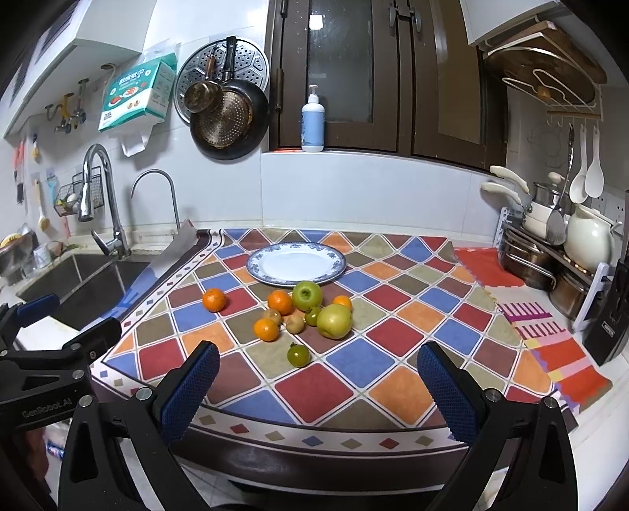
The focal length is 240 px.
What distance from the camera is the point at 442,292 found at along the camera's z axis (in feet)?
1.493

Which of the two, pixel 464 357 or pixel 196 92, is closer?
pixel 464 357

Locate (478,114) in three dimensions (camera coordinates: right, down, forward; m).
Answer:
(0.510, -0.493, 0.525)

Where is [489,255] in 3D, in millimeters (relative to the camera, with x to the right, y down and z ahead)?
(519, -44, 603)

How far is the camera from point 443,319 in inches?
14.85

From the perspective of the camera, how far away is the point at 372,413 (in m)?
0.229

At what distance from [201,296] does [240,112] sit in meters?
0.441

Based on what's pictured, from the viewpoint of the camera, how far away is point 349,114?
0.584 metres

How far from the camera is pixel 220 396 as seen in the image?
0.784 feet

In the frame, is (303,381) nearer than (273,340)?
Yes

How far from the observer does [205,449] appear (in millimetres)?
174

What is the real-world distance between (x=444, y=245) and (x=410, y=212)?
136 mm

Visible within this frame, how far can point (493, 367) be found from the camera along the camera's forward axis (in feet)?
0.879

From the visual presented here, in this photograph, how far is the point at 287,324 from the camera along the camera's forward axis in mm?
344

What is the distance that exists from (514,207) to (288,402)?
2.719 feet

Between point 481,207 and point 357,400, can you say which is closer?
point 357,400

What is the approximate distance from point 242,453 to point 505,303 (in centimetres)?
55.1
